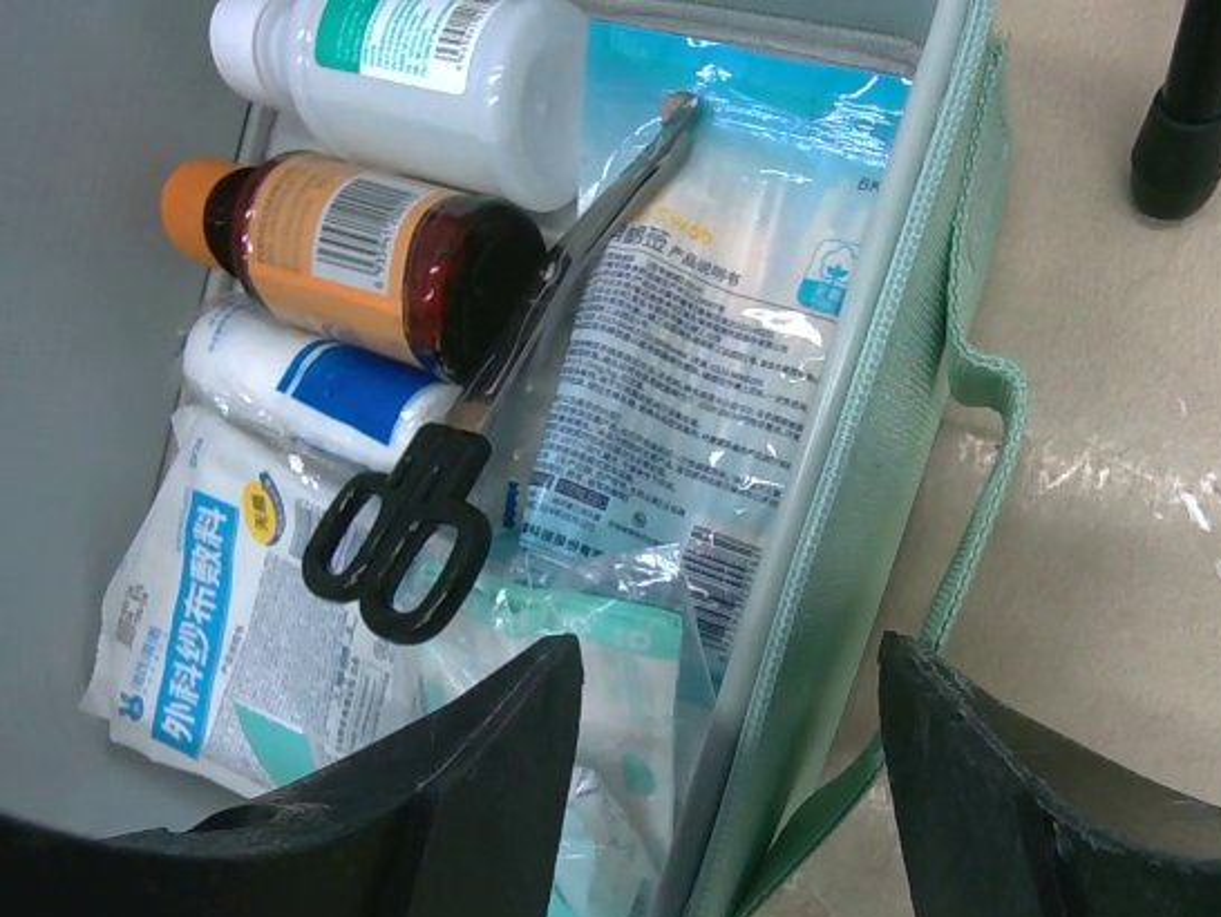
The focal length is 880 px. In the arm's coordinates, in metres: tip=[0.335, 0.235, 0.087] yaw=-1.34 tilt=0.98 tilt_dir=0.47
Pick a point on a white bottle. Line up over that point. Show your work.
White bottle: pixel (443, 90)
Going straight down, the gripper lands at: (725, 656)
Offset right in the picture ~ -0.069 m
Offset up in the picture ~ 0.119 m
Picture right, in the arm's axes = (cos(yaw), sin(yaw)) = (cos(-1.34), sin(-1.34)) = (0.229, -0.973)
Picture up, in the arm's axes = (-sin(yaw), cos(yaw)) = (0.973, 0.229)
Move = offset right * picture right + offset up * picture up = -0.069 * (0.229, -0.973) + 0.119 * (0.973, 0.229) = (0.100, 0.094) m
Target = tip + move = (0.335, 0.235) + (0.100, 0.094) = (0.435, 0.329) m
Length of the move = sqrt(0.100**2 + 0.094**2) = 0.137 m
Lined up already (within 0.02 m)? 0.137 >= 0.02, so no
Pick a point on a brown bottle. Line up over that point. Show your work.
Brown bottle: pixel (405, 269)
Going straight down, the gripper lands at: (725, 656)
Offset right in the picture ~ -0.080 m
Offset up in the picture ~ 0.083 m
Picture right, in the arm's axes = (cos(yaw), sin(yaw)) = (cos(-1.34), sin(-1.34)) = (0.229, -0.973)
Picture up, in the arm's axes = (-sin(yaw), cos(yaw)) = (0.973, 0.229)
Move = offset right * picture right + offset up * picture up = -0.080 * (0.229, -0.973) + 0.083 * (0.973, 0.229) = (0.062, 0.097) m
Target = tip + move = (0.335, 0.235) + (0.062, 0.097) = (0.397, 0.332) m
Length of the move = sqrt(0.062**2 + 0.097**2) = 0.115 m
Lined up already (within 0.02 m)? 0.115 >= 0.02, so no
